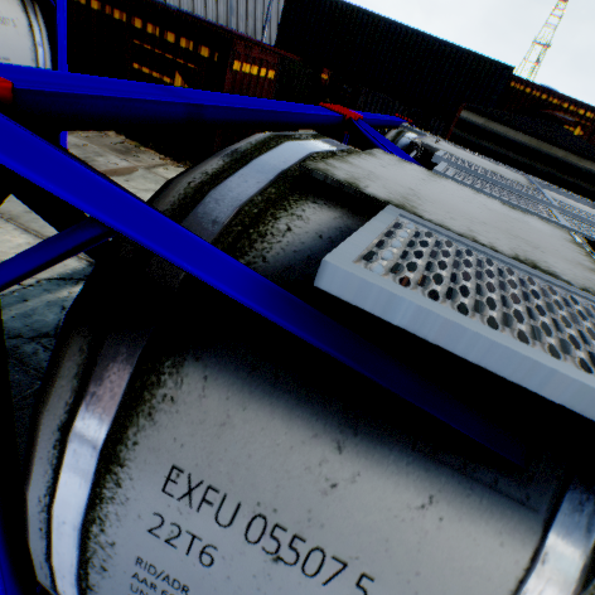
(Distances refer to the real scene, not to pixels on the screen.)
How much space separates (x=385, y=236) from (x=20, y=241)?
635 centimetres

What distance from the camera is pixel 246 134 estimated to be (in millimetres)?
11630

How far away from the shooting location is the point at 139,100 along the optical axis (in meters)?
1.32

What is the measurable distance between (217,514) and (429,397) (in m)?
0.70

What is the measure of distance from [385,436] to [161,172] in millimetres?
10236

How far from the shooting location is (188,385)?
116 cm

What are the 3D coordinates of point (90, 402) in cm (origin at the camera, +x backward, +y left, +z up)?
(-124, 62, -32)

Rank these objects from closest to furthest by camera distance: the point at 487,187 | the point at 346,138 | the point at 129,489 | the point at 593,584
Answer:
the point at 593,584
the point at 129,489
the point at 487,187
the point at 346,138

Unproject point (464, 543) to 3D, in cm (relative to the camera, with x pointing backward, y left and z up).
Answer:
(-97, -44, -65)

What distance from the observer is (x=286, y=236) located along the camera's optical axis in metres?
1.32

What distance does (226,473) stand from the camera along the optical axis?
1.13m

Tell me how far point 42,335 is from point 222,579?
4195 mm

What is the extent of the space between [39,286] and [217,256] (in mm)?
5219

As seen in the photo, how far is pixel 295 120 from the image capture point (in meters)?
2.39

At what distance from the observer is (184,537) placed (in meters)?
1.19

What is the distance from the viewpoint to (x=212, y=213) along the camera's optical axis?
1.36 metres

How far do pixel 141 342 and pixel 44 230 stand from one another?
6.20 metres

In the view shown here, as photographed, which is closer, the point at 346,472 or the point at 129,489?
the point at 346,472

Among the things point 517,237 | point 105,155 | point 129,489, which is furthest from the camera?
point 105,155

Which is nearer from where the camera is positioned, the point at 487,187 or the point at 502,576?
the point at 502,576

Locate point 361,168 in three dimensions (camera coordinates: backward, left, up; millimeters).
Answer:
(-1781, -282, 550)

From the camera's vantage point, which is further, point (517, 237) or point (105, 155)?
point (105, 155)

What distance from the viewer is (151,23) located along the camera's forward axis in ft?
33.0
